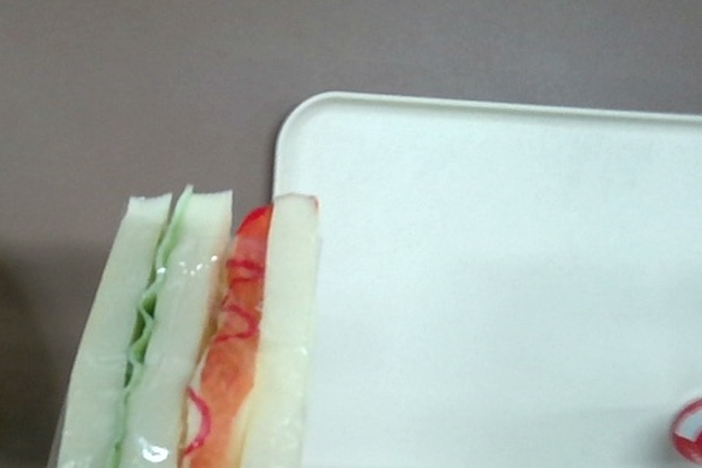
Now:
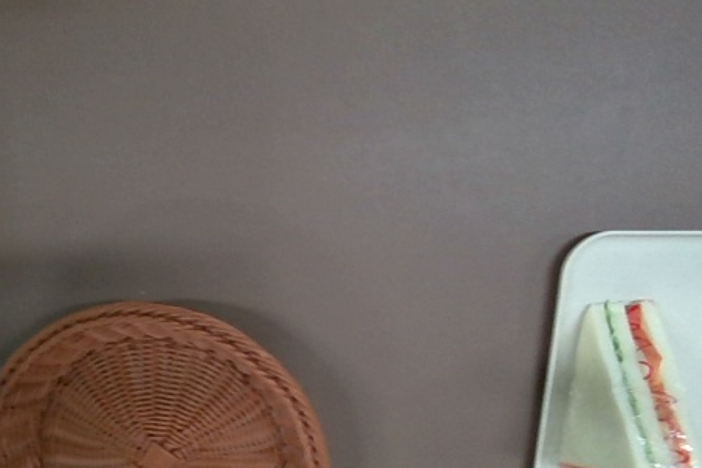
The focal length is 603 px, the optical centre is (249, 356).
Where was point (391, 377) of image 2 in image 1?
[77, 280]
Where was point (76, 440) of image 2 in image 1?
out of view
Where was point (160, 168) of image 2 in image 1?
out of view
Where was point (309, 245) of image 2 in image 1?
out of view
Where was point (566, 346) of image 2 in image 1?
hidden
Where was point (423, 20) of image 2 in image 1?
out of view
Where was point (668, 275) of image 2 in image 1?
[411, 161]
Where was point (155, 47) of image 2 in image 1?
out of view
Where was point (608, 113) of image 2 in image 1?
out of view
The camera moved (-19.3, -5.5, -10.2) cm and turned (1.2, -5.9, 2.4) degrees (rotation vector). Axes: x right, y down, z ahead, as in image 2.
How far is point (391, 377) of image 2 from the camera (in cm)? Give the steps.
In image 1: (77, 280)
Lens distortion: small
Corrected for the turn = (77, 280) rotated by (-1.2, 5.9, -2.4) degrees = (140, 300)
Disparity in x = 140 − 391 = -251 px
Pixels from centre = 140 − 249 = -109 px
Depth = (focal length × move right − pixels from centre × move ahead) ÷ disparity = (603 × (-19.3) − (-109) × (-10.2)) ÷ (-251) = (-11637.9 − 1111.8) ÷ (-251) = -12749.7 ÷ (-251) = 50.8 cm
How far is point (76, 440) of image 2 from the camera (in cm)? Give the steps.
In image 1: out of view, so can't triangulate
Depth ≈ 53.7 cm
